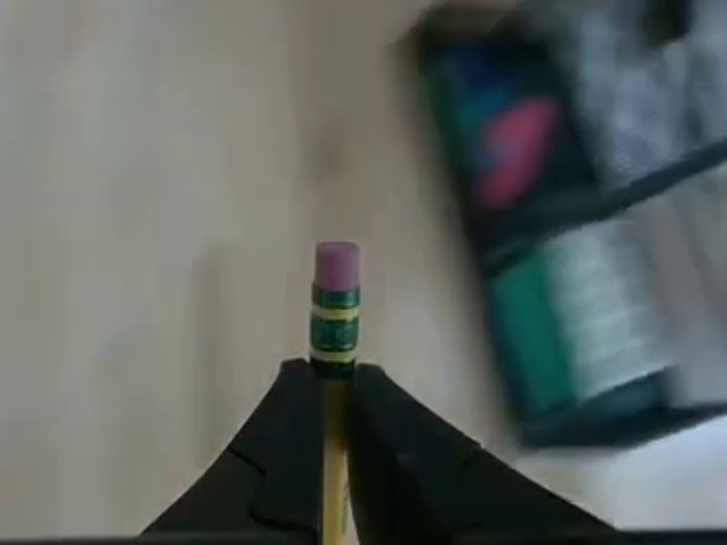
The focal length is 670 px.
i need the depth for point (410, 37)
Somewhere near 13.4 inches.
need distance point (127, 425) to point (711, 431)
About 11.9 inches apart.
Determine the distance from point (410, 37) to point (529, 160).
Around 3.3 inches.
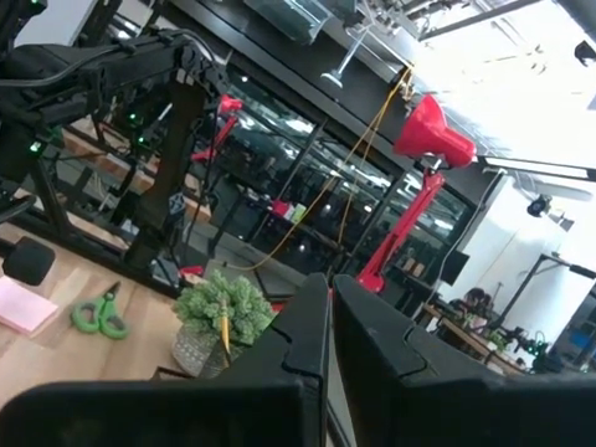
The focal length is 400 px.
i need the depth for point (221, 364)
Somewhere near 18.1 inches.
need distance point (122, 46) to point (275, 227)
About 165.0 inches apart.
Determine the distance from point (540, 217) to point (221, 364).
Around 202.5 inches.
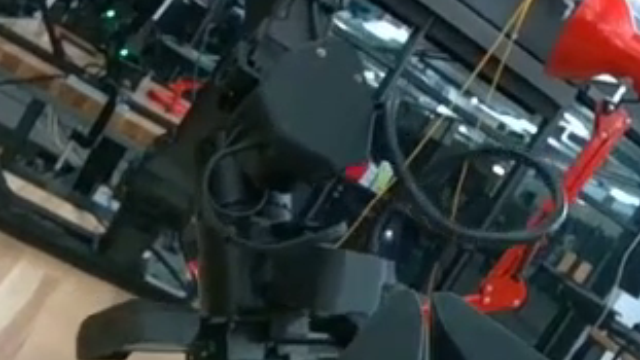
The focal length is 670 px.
i need the depth for point (15, 19)
Somewhere near 81.0 inches.
need distance point (15, 19) to point (303, 307)
About 78.9 inches apart.
Determine the distance from point (31, 282) to point (330, 221).
Around 16.0 inches.
